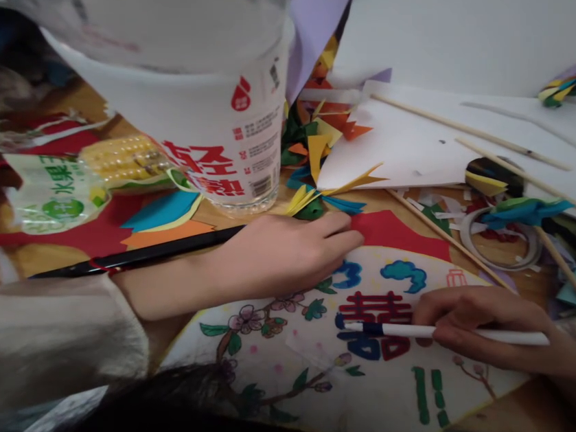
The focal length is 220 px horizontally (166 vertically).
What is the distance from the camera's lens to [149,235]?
0.636 feet

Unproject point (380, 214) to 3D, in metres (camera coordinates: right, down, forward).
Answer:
(0.095, -0.002, 0.214)

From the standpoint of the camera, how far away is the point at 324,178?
20.6cm

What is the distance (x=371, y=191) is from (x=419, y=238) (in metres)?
0.08

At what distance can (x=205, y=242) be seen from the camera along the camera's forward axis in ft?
0.60

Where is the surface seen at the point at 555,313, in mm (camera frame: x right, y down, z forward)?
(263, 126, 185)

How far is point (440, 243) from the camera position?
20.5 cm

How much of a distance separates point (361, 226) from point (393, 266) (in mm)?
56

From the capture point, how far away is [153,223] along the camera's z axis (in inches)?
7.81

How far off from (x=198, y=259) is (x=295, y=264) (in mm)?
68

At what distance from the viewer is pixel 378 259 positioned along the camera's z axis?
19.0 cm

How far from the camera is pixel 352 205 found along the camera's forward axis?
19.9 centimetres

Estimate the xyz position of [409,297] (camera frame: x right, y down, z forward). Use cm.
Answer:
(10.6, 9.4, 17.8)

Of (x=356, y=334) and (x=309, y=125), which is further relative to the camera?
(x=309, y=125)

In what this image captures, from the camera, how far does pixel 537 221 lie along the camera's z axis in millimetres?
179

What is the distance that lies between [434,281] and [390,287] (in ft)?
0.15

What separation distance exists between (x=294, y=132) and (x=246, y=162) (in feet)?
0.37

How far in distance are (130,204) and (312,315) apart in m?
0.20

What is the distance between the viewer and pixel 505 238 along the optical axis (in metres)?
0.21

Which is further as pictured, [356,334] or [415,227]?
[415,227]
